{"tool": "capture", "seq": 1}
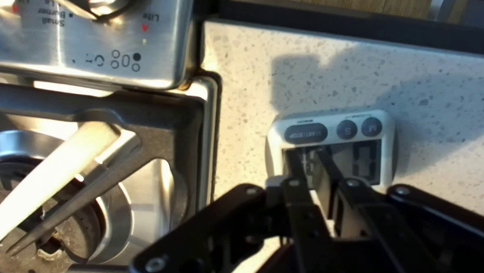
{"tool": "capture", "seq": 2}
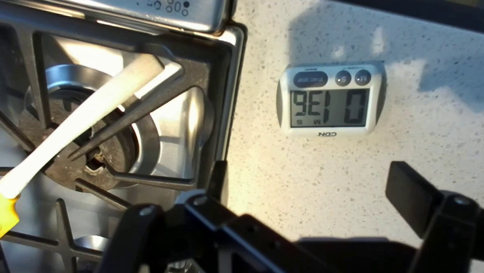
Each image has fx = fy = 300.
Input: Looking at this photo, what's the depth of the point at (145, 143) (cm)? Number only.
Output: 32.5
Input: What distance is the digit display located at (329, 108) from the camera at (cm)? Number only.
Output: 23.8
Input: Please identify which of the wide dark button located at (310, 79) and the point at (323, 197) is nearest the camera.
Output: wide dark button located at (310, 79)
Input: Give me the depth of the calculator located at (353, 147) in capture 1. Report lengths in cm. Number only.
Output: 18.3
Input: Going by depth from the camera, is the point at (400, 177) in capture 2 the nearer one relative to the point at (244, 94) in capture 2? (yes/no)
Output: Yes.
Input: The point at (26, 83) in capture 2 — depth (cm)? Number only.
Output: 30.4
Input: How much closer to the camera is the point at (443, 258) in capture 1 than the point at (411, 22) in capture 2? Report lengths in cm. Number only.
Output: 11.8
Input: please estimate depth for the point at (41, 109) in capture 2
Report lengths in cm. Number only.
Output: 25.0
